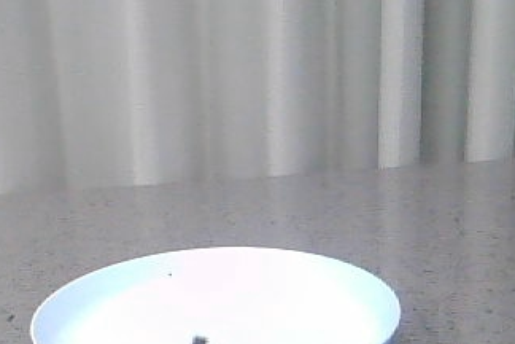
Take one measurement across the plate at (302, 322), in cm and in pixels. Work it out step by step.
True span ≈ 17.5 cm
Opposite edges: (32, 322), (391, 336)
Apparent span = sqrt((391 - 32)^2 + (336 - 322)^2) = 359 px
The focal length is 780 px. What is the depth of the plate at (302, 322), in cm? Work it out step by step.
Distance from the camera = focal length * true span / apparent span = 780 * 17.5 / 359 = 38.0 cm
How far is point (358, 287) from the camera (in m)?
0.423
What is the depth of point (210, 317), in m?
0.431
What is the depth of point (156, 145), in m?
0.741
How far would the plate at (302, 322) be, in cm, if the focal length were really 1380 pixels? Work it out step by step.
Distance from the camera = focal length * true span / apparent span = 1380 * 17.5 / 359 = 67.3 cm
